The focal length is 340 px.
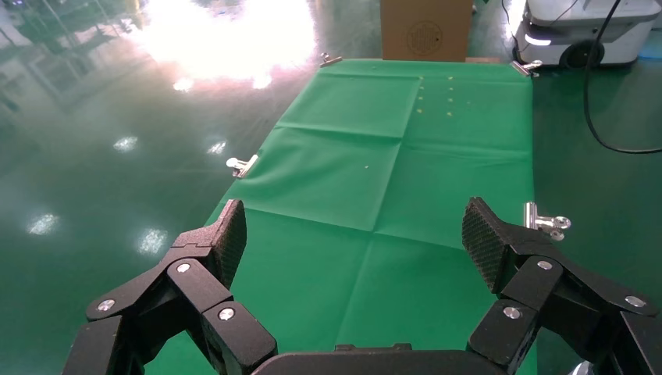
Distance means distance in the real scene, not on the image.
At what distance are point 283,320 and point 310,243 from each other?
142 millimetres

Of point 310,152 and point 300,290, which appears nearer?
point 300,290

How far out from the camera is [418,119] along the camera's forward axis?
2.650ft

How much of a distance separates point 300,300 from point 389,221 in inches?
8.31

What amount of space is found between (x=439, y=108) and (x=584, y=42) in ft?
5.200

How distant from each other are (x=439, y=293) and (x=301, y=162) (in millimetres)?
395

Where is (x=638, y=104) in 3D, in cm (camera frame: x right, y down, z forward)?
(153.8, -43.8, 168.6)

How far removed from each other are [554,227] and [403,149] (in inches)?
12.60

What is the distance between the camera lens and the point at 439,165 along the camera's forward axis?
0.698 meters

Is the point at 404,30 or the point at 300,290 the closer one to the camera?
the point at 300,290

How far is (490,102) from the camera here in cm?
81.2

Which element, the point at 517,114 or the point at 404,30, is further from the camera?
the point at 404,30

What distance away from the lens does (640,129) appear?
61.74 inches

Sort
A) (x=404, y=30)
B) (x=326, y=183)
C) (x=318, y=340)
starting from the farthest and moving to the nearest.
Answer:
(x=404, y=30), (x=326, y=183), (x=318, y=340)

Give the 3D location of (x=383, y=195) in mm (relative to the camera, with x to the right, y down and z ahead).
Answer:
(100, 8, 660)

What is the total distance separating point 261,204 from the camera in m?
0.684

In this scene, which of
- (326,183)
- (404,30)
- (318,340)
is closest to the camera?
(318,340)

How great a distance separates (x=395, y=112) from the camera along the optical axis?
83.8cm

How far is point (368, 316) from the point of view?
513 mm

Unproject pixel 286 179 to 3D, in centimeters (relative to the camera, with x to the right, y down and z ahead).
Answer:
(-9.7, -2.6, 72.4)

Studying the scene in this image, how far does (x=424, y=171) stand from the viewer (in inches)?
27.19

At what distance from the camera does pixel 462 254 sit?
0.561 metres

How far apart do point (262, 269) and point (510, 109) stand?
656 millimetres
